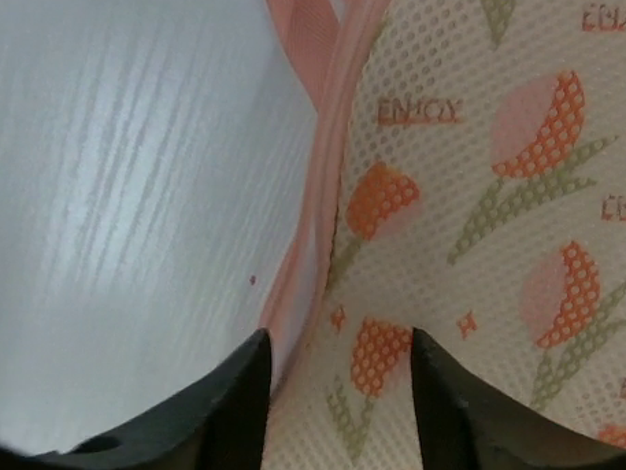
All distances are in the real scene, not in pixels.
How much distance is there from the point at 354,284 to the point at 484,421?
70 millimetres

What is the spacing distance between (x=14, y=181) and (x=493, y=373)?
0.17 metres

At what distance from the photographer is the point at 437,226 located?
0.14 meters

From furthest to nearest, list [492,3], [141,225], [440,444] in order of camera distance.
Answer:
[141,225]
[492,3]
[440,444]

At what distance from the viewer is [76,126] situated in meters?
0.18

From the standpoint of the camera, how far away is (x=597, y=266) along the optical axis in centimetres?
13.9

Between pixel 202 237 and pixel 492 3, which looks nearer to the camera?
pixel 492 3

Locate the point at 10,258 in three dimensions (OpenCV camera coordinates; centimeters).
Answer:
(-10.5, 0.8, 19.2)

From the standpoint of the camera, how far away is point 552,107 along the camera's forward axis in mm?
136

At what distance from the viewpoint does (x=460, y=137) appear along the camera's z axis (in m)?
0.14

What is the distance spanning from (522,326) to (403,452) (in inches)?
1.98

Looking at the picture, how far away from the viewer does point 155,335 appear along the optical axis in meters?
0.20

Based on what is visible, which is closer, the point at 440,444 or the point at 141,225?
the point at 440,444

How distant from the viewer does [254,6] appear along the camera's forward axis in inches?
6.89

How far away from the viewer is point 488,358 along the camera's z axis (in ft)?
0.48

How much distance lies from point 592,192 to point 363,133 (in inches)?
2.45

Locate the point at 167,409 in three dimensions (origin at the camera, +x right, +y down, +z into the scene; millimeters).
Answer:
(-25, 30, 92)

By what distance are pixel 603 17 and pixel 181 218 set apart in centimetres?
14.0

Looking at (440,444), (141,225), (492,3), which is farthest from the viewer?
(141,225)

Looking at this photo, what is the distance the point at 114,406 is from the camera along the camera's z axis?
0.20m

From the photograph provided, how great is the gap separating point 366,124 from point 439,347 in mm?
61

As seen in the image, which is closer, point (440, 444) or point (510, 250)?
point (440, 444)

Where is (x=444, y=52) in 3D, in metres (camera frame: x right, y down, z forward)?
(0.034, -0.046, 0.137)
